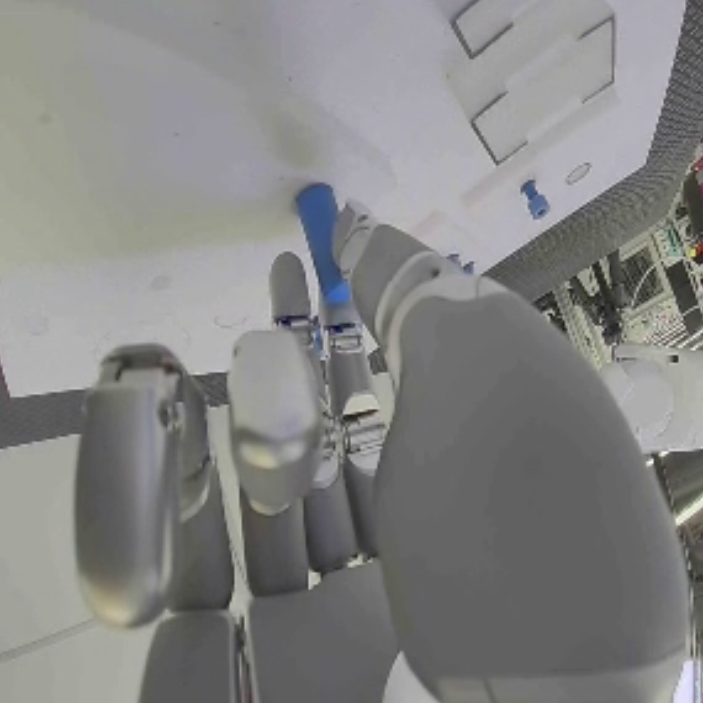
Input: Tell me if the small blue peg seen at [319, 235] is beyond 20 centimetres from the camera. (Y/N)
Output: N
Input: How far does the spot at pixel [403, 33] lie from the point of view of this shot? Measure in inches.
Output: 4 inches.
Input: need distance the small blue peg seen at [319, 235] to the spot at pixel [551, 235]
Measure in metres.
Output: approx 0.32 metres
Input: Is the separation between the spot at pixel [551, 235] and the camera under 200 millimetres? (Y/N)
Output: N
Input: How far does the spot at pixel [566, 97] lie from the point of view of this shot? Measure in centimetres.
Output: 11 centimetres.
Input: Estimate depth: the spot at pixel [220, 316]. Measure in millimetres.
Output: 210 millimetres.
